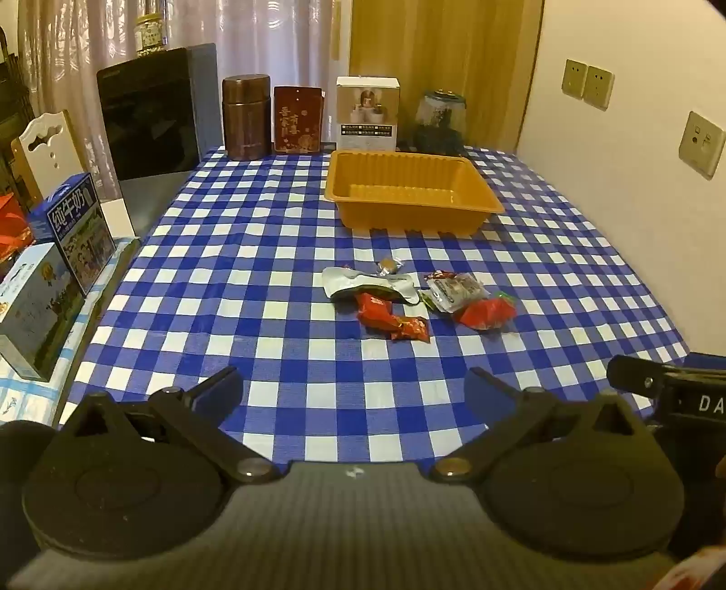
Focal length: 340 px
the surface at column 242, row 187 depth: 617 mm.
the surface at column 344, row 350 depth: 352 mm.
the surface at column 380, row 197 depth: 615 mm.
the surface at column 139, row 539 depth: 34 mm.
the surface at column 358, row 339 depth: 364 mm.
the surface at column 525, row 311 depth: 406 mm.
